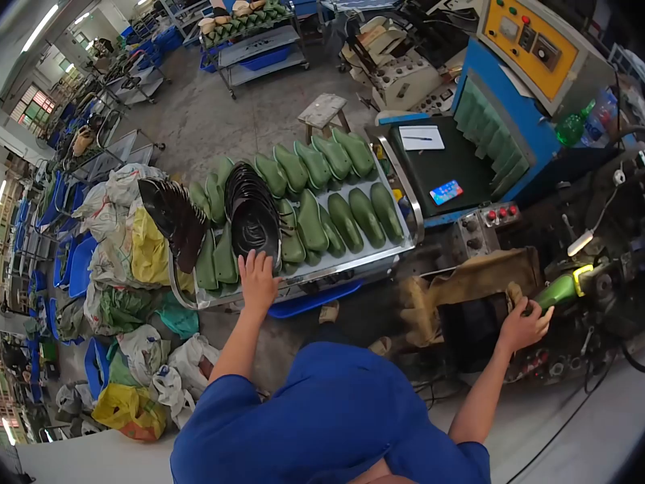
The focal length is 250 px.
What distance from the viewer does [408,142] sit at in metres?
1.117

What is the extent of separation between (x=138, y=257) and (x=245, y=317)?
1.241m

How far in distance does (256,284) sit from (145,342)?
5.148 feet

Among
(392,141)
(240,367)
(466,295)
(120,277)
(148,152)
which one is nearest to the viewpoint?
(240,367)

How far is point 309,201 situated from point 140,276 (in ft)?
4.246

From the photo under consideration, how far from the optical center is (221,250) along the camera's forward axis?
84.5 cm

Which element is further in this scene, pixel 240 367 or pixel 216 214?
pixel 216 214

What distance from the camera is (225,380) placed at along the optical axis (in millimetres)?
375

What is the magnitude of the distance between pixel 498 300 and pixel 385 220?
0.473 metres

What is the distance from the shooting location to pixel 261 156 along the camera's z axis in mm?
976

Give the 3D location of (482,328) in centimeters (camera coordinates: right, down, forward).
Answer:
(44.0, 23.5, 54.7)

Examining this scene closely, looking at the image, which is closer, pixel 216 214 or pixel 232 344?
pixel 232 344

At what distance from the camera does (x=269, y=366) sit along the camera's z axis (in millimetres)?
1489

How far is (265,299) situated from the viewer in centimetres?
60.8

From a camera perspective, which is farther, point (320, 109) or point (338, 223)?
point (320, 109)

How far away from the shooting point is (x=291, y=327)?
1.538 m

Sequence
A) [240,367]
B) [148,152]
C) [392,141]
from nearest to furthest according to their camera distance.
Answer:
[240,367], [392,141], [148,152]

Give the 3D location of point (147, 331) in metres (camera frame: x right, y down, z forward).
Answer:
(-1.381, 0.708, 1.507)

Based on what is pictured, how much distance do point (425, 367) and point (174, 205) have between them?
1707 millimetres

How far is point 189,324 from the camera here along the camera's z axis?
1554mm

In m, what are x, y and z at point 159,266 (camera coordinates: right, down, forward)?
(-1.041, 0.157, 1.335)

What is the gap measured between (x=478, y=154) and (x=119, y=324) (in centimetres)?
257.4

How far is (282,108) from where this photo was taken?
2123mm
